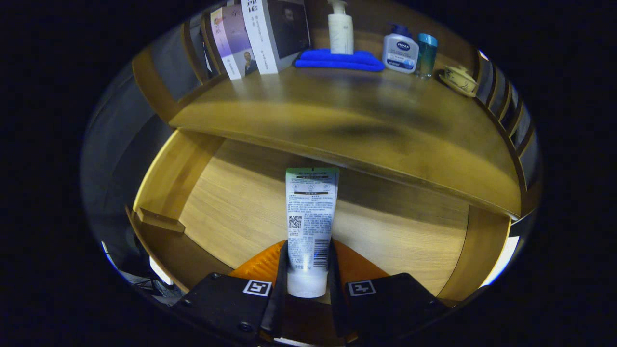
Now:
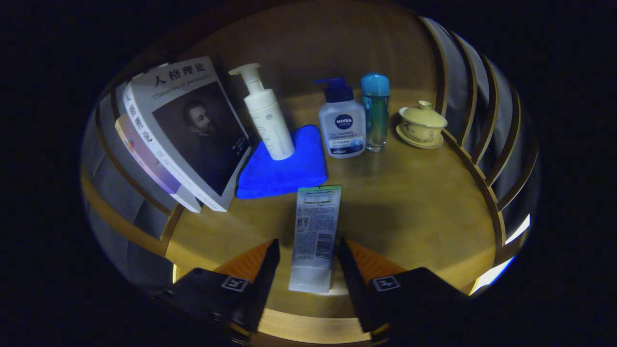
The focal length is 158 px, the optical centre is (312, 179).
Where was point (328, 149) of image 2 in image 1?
[386, 59]
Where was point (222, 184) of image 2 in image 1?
[284, 55]
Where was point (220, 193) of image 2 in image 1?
[280, 58]
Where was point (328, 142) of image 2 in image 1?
[387, 54]
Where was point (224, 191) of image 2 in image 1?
[283, 58]
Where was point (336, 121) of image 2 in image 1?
[397, 44]
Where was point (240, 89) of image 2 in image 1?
[320, 15]
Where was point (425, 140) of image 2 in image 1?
[461, 86]
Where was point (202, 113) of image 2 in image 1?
[291, 13]
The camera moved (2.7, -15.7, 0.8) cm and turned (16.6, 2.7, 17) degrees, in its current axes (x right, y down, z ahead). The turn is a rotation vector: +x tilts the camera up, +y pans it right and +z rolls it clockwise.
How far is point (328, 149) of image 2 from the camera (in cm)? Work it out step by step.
Same point in image 1: (386, 59)
Lens distortion: too large to triangulate
Estimated depth: about 24.0 cm
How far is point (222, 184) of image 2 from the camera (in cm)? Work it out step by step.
Same point in image 1: (284, 55)
Lens distortion: too large to triangulate
Estimated depth: about 21.8 cm
